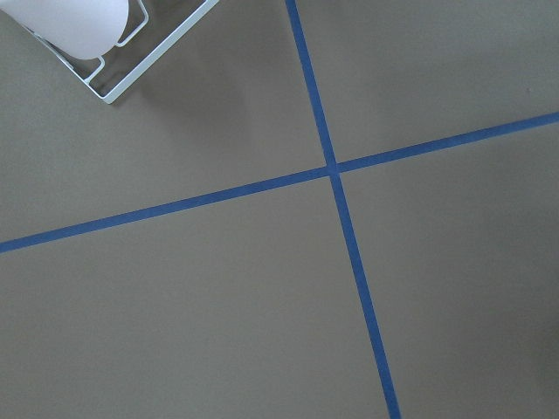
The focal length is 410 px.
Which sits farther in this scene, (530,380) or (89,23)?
(530,380)

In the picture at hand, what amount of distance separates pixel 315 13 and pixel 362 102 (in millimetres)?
105

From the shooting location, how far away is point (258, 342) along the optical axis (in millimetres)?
383

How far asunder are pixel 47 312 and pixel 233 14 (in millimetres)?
351

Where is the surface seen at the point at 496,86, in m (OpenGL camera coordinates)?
(0.213, 0.123, -0.398)

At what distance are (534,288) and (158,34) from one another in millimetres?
444

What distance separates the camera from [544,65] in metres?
0.398

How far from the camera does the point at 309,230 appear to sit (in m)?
0.391

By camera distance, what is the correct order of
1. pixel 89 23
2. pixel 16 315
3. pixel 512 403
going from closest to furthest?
pixel 89 23, pixel 512 403, pixel 16 315

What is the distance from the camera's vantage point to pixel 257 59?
1.349 feet

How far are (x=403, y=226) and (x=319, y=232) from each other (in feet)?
0.265

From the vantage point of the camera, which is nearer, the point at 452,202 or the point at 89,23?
the point at 89,23

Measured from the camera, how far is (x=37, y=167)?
41.0cm

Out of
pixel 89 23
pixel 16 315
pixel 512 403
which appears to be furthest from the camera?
pixel 16 315

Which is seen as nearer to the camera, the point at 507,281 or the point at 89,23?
the point at 89,23

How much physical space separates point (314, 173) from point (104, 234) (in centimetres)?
21.5

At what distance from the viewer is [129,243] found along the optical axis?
39.8 centimetres

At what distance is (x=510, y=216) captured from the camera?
0.384m

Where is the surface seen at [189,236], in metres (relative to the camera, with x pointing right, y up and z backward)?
(-0.089, -0.024, -0.396)

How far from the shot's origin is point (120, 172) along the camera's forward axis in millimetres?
406

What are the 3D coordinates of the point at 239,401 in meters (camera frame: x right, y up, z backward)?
(-0.037, -0.176, -0.378)

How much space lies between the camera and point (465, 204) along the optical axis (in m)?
0.387

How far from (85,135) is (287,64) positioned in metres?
0.217
